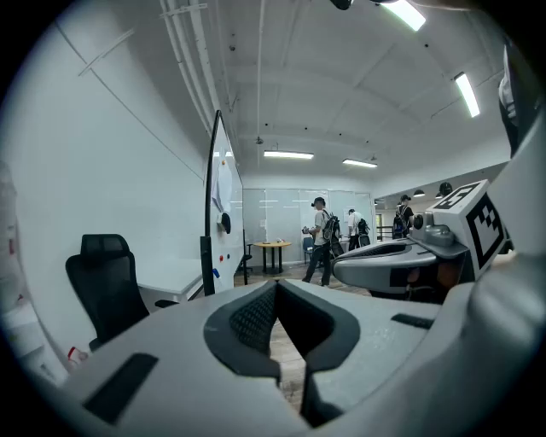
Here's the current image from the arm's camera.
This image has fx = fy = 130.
Taking depth into account, what's the distance between pixel (384, 185) and pixel (223, 287)? Reply in plain English. -> That's roughly 577 cm.
In this image, is pixel (283, 118) over 120 cm away from the camera? -> Yes
Work out how far pixel (299, 296) is from the camera's viewpoint. Reply in plain English. -> I'd estimate 8 cm.
